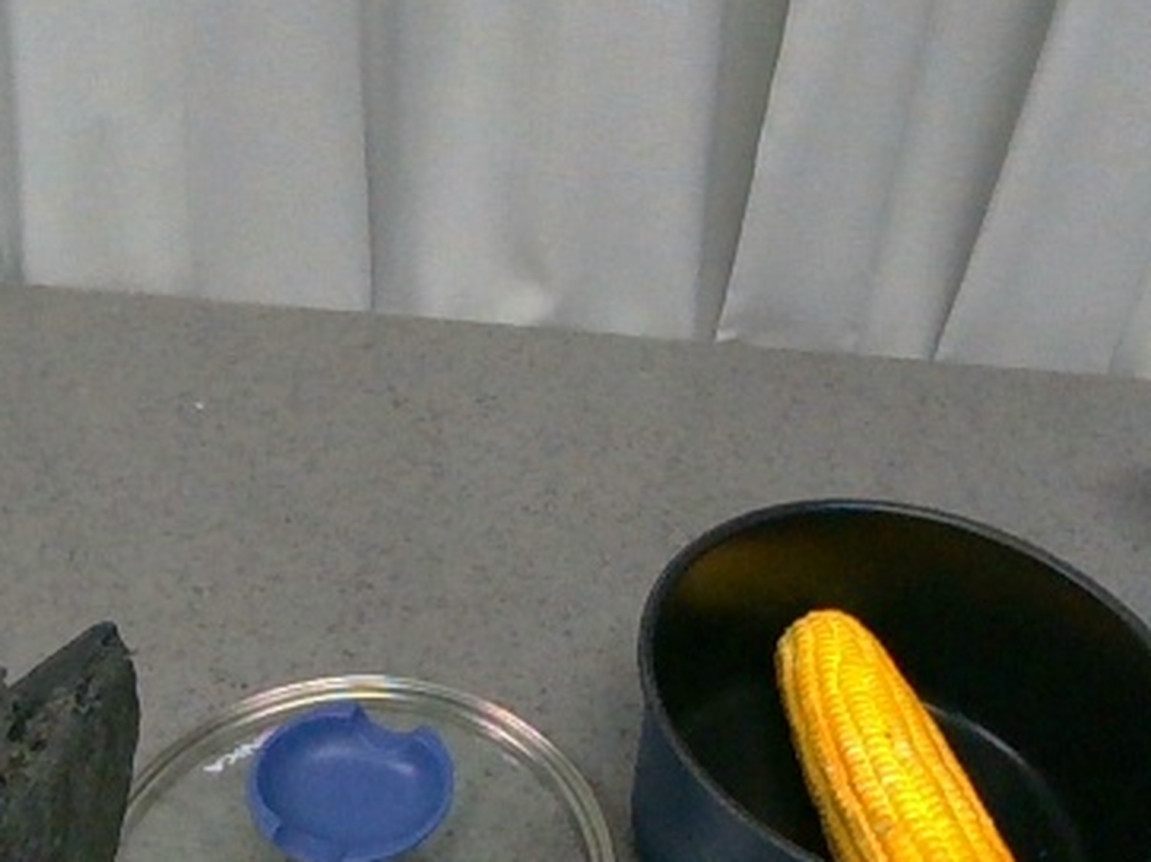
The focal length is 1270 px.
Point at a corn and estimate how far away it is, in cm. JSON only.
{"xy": [908, 825], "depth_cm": 36.2}
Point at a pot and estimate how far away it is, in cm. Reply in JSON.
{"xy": [1057, 698], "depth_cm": 43.4}
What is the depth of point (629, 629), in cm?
51.8
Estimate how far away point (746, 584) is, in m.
0.45
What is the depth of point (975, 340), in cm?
70.7
